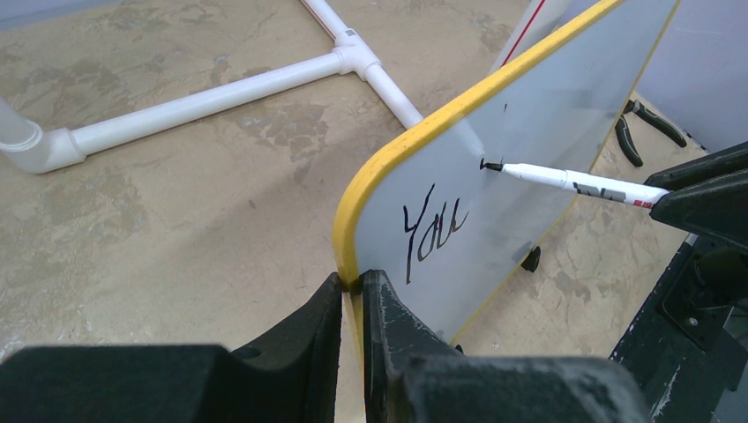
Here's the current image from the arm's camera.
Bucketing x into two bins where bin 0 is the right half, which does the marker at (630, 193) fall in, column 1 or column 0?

column 0

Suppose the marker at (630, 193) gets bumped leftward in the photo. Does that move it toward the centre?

yes

